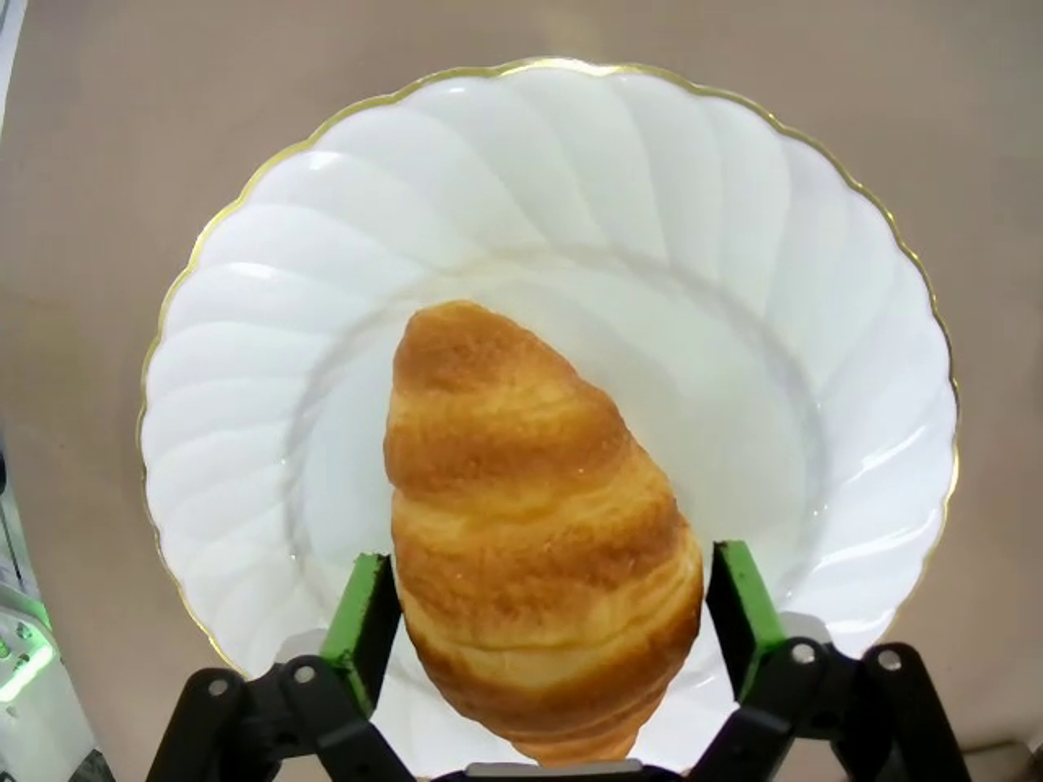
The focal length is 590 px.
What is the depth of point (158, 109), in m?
0.114
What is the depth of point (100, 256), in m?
0.127
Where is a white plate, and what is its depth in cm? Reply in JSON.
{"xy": [815, 294], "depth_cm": 11.9}
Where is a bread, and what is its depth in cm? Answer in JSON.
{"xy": [530, 546], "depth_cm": 10.7}
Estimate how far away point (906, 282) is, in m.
0.113
